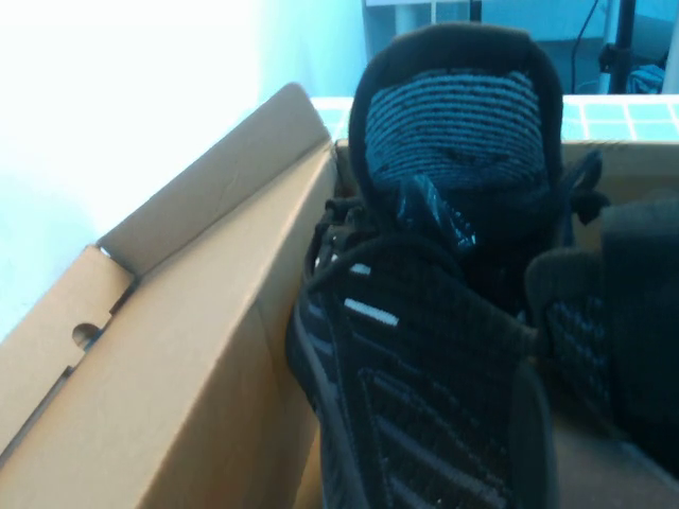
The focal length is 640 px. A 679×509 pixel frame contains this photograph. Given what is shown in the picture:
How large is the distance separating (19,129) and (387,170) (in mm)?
283

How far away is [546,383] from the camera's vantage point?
0.321 ft

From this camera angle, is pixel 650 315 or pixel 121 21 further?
pixel 121 21

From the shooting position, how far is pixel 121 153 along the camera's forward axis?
0.47 meters

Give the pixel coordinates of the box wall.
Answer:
(191,402)

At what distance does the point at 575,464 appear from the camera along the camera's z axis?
7.2 cm

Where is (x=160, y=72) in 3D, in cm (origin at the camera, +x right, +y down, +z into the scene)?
(-14.3, -15.6, 52.7)

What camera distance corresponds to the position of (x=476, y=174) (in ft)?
0.60

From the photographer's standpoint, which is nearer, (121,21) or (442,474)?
(442,474)

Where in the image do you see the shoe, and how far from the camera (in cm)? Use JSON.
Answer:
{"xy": [424, 350], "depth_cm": 16.1}

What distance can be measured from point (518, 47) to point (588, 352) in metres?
0.10

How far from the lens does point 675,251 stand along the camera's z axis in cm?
8.1

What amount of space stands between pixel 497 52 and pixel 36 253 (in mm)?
317

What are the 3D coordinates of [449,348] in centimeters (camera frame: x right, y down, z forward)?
(2.8, 2.1, 15.7)

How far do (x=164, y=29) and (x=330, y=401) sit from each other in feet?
1.49

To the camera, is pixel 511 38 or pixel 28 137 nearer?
pixel 511 38

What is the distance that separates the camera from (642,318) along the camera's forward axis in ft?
0.28

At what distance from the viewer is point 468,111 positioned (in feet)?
0.56

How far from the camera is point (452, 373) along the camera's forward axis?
0.16 m
